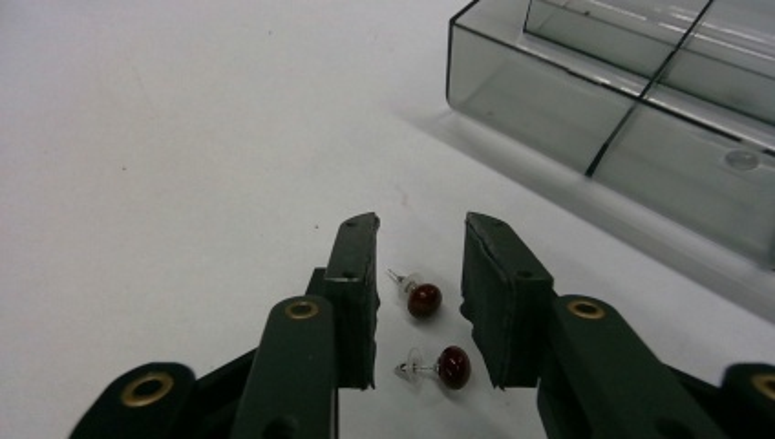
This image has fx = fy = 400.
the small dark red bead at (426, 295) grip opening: 11 mm
